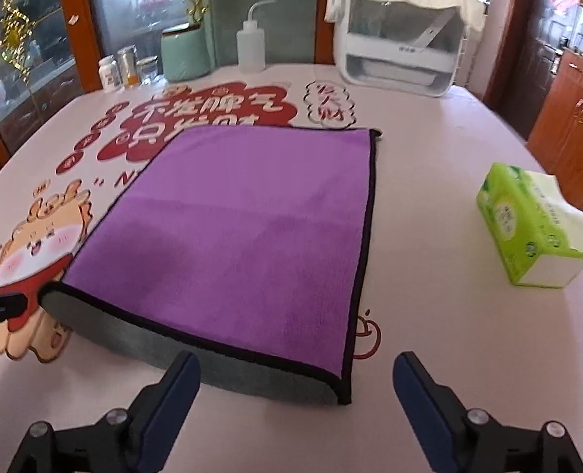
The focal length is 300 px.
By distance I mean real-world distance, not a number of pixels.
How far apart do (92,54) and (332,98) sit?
2.310 ft

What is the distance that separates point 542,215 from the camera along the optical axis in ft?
0.732

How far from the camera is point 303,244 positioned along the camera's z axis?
0.275 metres

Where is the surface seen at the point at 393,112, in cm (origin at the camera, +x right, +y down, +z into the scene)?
(18.1, -22.9, 48.9)

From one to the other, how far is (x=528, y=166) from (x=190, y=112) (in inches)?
24.31

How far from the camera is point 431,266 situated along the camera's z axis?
26.3 cm

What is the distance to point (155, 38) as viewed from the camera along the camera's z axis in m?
0.626

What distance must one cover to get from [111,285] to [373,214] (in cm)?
27.2

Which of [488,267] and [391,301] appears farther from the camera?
[488,267]

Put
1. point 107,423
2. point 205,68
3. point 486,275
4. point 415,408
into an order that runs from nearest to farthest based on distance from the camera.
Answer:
point 107,423
point 415,408
point 486,275
point 205,68

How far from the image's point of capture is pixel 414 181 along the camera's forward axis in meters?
0.350

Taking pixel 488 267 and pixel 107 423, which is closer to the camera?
pixel 107 423

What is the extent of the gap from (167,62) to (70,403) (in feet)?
2.243

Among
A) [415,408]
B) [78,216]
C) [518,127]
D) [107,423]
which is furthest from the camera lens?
[518,127]

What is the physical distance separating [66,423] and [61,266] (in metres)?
0.174

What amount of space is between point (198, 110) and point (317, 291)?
415 mm

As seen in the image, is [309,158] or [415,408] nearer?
[415,408]

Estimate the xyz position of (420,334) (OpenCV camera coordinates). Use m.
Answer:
(0.105, 0.078, 0.219)

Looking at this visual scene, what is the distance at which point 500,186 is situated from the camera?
274 mm

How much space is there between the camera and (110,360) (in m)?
0.201

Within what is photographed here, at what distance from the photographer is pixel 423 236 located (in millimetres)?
288

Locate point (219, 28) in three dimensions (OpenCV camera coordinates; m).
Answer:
(-0.186, -0.551, 0.633)

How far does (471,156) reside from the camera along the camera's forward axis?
406 mm
